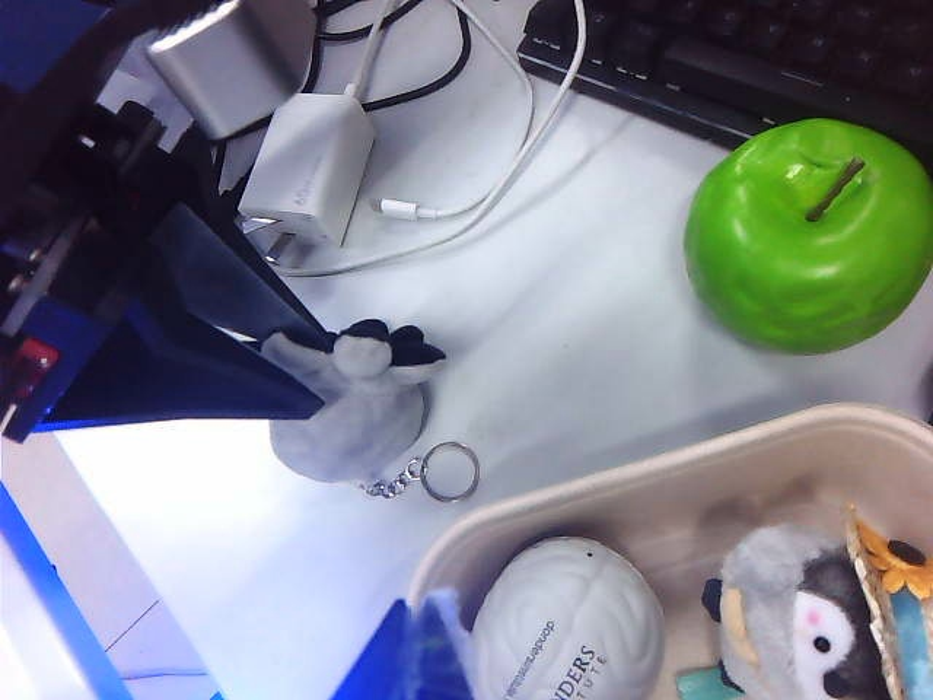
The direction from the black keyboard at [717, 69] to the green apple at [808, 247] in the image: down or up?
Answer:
down
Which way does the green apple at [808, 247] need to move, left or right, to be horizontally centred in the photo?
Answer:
left
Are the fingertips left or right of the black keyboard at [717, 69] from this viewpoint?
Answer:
left
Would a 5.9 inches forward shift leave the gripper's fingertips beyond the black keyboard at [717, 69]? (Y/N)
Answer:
N
